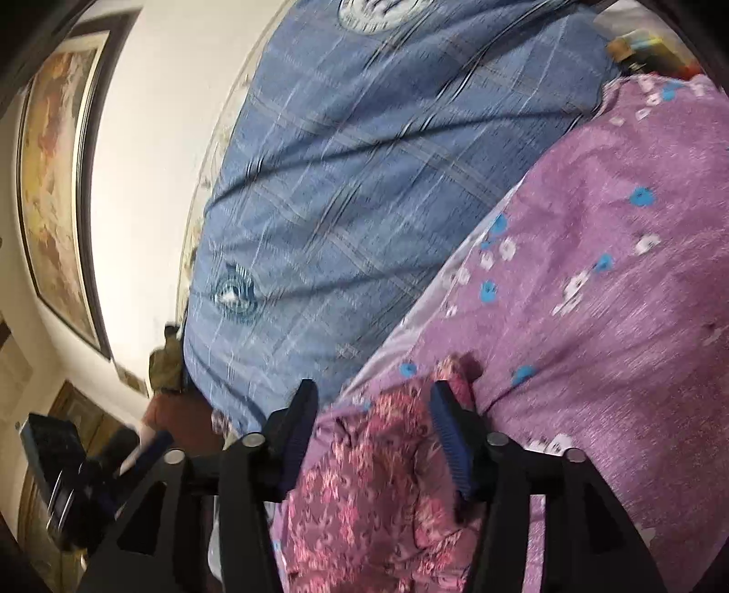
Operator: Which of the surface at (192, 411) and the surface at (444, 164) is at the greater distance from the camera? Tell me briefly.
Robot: Farther: the surface at (192, 411)
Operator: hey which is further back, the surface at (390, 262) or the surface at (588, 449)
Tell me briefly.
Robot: I'd go with the surface at (390, 262).
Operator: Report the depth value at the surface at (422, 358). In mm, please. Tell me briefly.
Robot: About 317mm from the camera.
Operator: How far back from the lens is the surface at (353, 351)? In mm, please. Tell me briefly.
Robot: 406mm from the camera.
